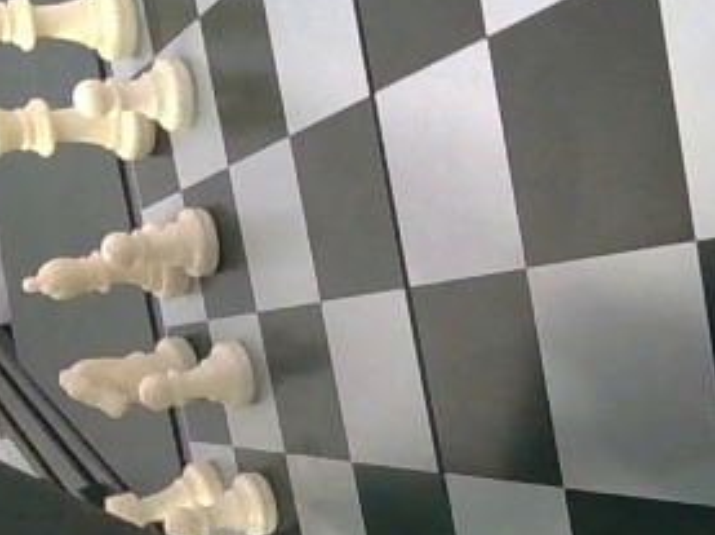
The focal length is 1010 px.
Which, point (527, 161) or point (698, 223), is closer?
point (698, 223)

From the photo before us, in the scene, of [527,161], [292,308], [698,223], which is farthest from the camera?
[292,308]

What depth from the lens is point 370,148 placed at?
0.564 ft

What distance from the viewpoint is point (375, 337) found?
7.09 inches

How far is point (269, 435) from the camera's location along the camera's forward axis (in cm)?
22.9

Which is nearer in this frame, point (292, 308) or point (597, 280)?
point (597, 280)

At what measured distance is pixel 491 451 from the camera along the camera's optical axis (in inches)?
6.06

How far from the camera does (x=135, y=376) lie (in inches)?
10.08

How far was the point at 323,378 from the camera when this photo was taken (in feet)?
0.658

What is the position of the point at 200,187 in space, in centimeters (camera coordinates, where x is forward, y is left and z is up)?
(24.0, 3.5, 1.8)

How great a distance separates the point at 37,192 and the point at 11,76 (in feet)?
0.171

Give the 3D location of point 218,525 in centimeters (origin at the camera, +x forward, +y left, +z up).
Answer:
(24.7, 3.4, -6.4)

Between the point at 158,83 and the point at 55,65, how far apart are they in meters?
0.144

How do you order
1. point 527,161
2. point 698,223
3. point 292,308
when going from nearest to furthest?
point 698,223, point 527,161, point 292,308

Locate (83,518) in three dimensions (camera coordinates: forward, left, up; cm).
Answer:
(12.7, 3.4, -3.1)

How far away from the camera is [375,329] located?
18.0 cm

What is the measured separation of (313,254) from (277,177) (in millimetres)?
19

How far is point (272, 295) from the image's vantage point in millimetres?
215

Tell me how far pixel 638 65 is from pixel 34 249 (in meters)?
0.382

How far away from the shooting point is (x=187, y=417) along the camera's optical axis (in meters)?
0.275

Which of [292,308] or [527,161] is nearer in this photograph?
[527,161]

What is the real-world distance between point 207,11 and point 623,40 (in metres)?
0.122

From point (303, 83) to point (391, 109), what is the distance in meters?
0.030
